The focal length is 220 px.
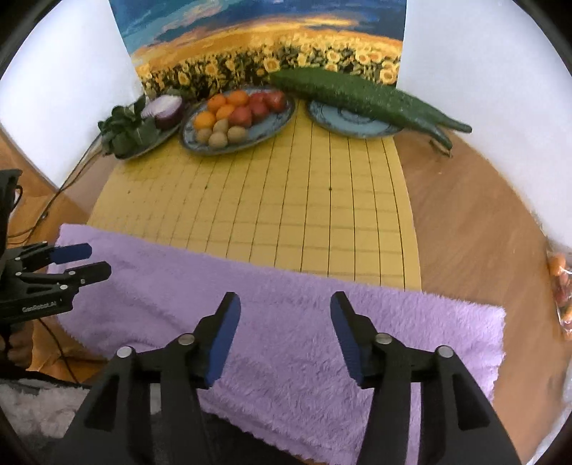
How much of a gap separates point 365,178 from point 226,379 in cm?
23.6

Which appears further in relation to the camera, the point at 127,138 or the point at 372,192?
the point at 127,138

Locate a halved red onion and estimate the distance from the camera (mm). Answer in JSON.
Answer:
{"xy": [166, 107], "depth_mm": 271}

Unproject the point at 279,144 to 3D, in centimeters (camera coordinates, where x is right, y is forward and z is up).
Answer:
(-1.0, 25.9, 12.0)

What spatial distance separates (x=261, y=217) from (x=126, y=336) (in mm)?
188

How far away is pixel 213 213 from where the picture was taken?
224 millimetres

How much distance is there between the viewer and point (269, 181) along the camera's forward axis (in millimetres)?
234

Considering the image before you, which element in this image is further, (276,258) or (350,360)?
(276,258)

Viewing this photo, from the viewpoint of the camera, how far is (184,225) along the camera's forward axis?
8.73 inches

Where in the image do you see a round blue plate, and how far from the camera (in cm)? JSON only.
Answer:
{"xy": [343, 123], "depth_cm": 26.1}

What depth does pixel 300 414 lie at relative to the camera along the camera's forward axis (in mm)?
131

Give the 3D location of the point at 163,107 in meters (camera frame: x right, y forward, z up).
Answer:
(-0.200, 0.271, 0.215)

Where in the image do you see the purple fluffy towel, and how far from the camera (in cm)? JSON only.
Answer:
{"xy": [286, 322], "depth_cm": 16.5}

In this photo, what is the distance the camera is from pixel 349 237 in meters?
0.196

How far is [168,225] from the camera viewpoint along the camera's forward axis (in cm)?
22.5

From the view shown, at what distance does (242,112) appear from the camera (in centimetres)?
23.8

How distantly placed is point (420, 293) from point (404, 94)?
0.260 meters

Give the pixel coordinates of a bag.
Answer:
(561, 286)

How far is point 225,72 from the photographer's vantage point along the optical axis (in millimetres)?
297

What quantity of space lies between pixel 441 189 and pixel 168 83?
49.5 cm

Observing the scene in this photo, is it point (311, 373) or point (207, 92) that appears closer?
point (311, 373)

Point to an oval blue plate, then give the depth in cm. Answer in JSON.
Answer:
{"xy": [279, 119], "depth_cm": 26.9}
